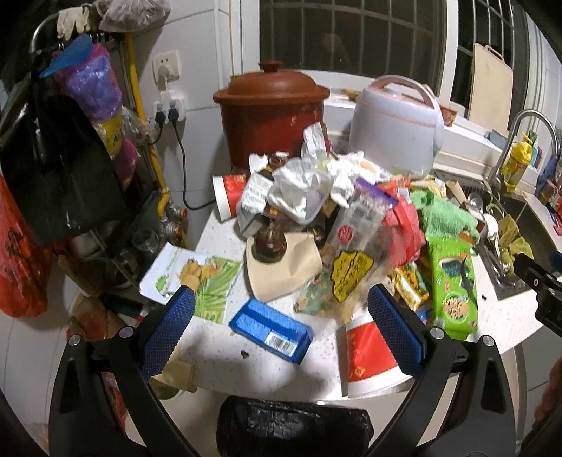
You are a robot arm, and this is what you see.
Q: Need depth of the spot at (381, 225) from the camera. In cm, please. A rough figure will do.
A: approximately 23 cm
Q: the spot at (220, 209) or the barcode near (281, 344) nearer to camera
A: the barcode near (281, 344)
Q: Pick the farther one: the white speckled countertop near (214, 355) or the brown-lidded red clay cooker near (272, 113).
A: the brown-lidded red clay cooker
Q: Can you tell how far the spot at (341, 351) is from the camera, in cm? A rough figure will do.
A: approximately 21 cm
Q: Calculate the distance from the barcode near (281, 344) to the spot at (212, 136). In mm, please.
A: approximately 587 mm
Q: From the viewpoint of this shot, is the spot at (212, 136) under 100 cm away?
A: yes
